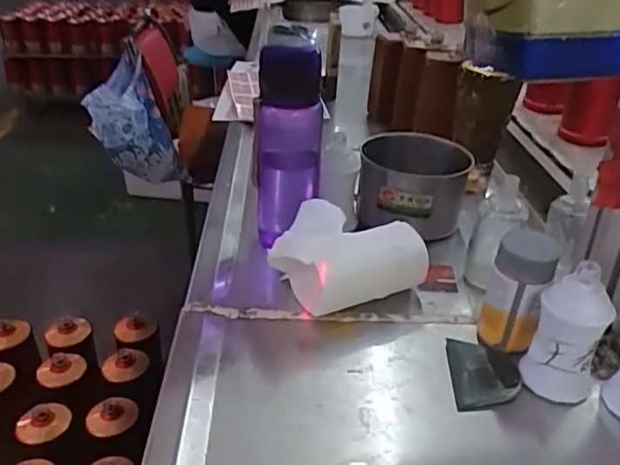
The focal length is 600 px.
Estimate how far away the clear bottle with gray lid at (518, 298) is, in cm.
54.1
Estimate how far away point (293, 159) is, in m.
0.63
